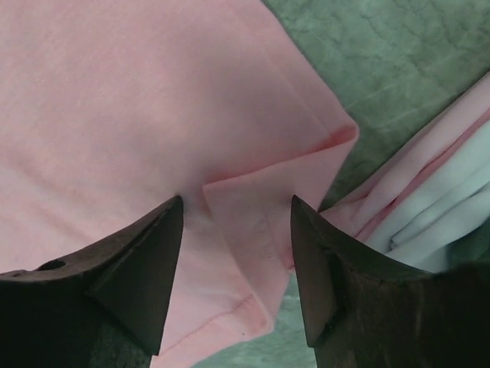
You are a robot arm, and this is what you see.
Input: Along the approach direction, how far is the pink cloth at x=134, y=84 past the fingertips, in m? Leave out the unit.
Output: 0.017
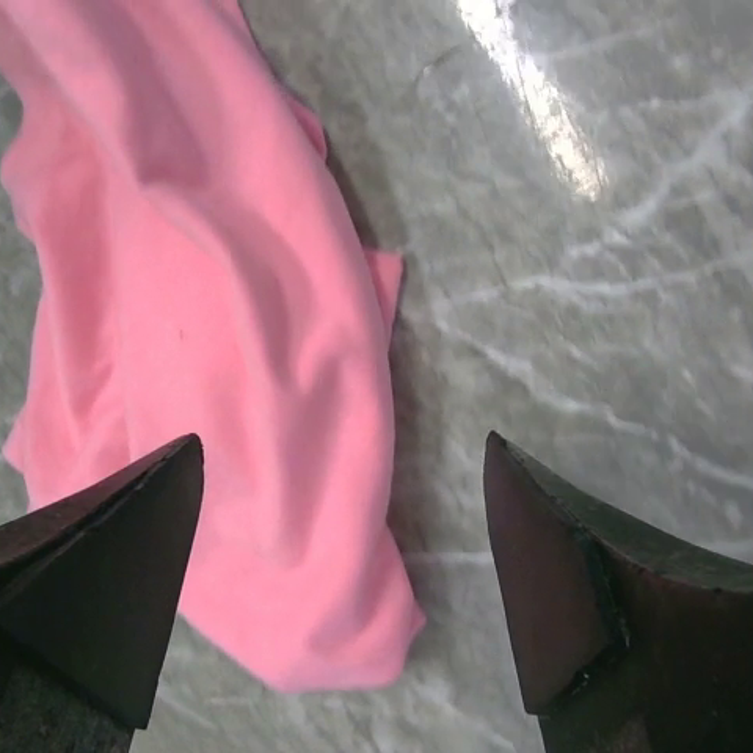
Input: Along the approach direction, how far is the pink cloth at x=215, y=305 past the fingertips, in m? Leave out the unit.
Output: 0.072
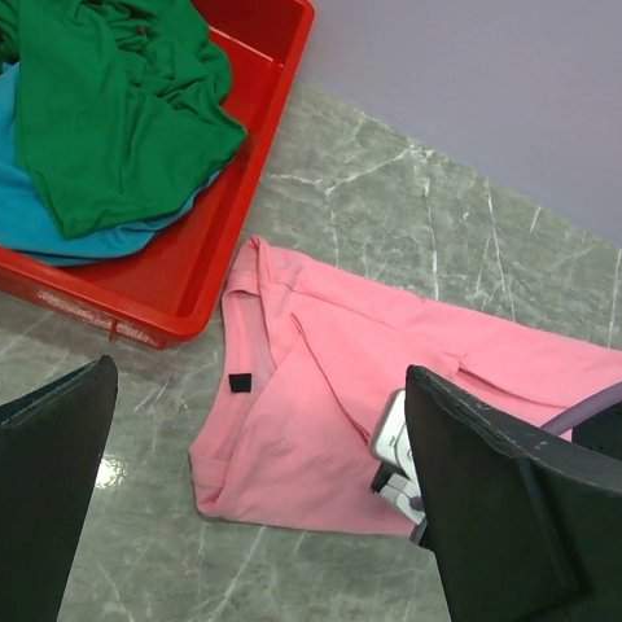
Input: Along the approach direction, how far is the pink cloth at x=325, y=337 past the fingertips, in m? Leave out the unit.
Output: 0.199
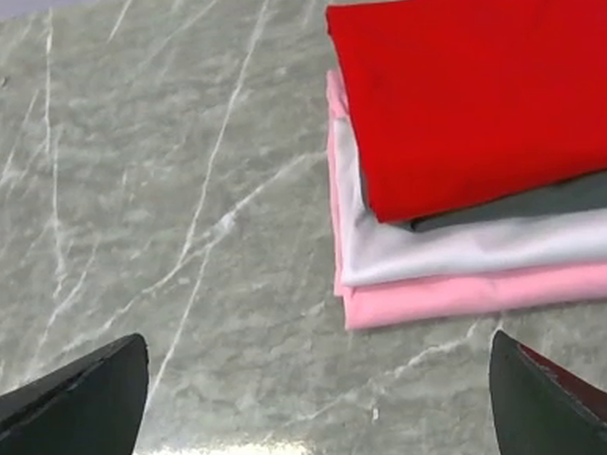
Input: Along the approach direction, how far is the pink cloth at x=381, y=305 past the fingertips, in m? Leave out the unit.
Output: 0.160
